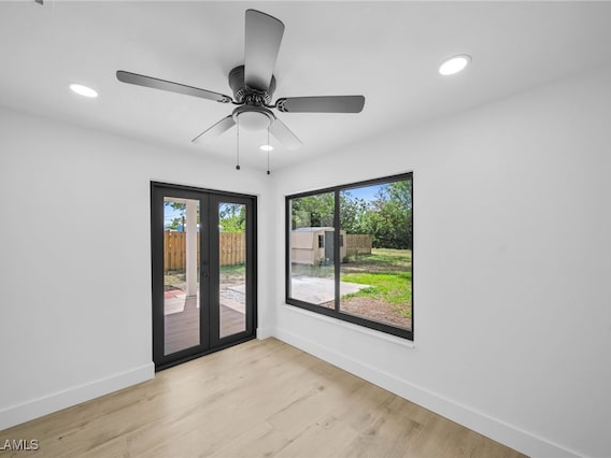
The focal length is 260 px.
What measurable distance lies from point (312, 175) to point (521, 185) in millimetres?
2137

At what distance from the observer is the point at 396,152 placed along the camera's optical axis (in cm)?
255

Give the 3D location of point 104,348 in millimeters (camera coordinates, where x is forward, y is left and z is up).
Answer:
(2543, 1904, -1141)

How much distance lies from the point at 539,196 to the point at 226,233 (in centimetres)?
324

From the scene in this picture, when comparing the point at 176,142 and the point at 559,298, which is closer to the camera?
the point at 559,298

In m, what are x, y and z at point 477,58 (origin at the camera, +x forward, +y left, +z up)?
(1.51, -0.99, 0.98)

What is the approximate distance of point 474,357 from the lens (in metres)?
2.03

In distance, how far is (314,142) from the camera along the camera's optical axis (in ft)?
9.30

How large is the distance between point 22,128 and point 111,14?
1695mm

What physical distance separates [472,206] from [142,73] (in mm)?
2493

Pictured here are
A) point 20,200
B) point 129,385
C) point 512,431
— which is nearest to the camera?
point 512,431

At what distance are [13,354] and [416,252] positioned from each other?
3421mm

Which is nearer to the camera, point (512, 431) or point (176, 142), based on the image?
point (512, 431)

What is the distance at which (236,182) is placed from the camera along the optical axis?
11.7 feet

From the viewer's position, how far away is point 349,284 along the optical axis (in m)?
3.42

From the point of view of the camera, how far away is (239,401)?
7.82 ft

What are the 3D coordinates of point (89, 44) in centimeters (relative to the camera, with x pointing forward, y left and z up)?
(142, 114, 97)

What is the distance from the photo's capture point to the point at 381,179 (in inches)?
108

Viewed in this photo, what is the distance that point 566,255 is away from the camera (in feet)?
5.47

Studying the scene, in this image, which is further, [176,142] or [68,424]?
[176,142]

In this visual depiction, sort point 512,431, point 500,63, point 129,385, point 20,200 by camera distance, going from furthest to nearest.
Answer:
point 129,385, point 20,200, point 512,431, point 500,63

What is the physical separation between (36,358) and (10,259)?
0.84 meters

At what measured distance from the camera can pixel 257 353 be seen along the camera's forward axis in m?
3.37
